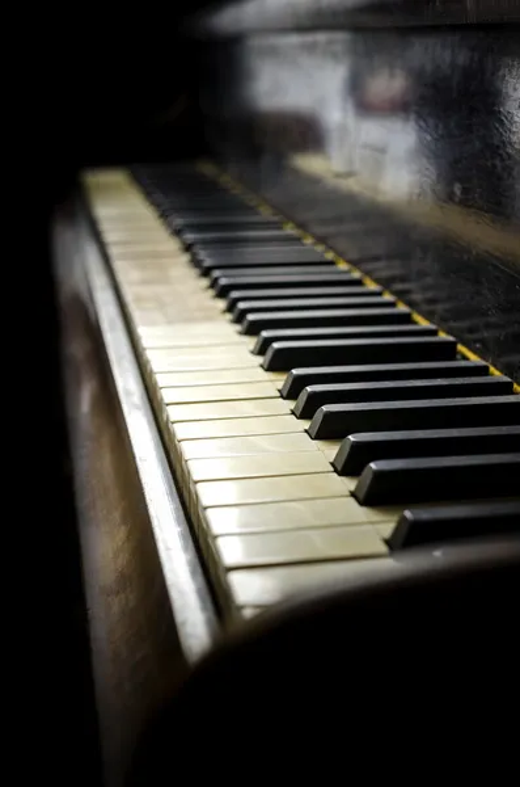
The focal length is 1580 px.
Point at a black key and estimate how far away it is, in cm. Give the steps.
Position in the image: (397, 391)
Endpoints: (297, 399), (510, 383)
Span in pixels = √((510 - 297)² + (399 - 383)²) = 214 px
Actual span ≈ 9.0 cm
Distance from the camera = focal length × actual span / span in pixels = 1580 × 9.0 / 214 = 66.4 cm
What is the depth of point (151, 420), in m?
0.691
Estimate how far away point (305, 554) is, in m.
0.578
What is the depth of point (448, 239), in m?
0.741
